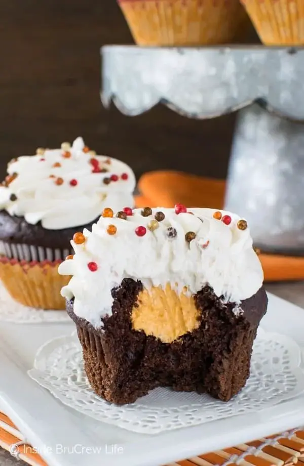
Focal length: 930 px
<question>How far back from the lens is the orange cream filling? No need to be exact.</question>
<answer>About 0.33 meters</answer>
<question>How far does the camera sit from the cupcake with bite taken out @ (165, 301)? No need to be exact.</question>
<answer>About 0.33 meters</answer>
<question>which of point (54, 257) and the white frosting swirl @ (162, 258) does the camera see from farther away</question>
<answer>Point (54, 257)</answer>
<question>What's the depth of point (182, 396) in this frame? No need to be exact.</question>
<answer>About 0.33 meters</answer>
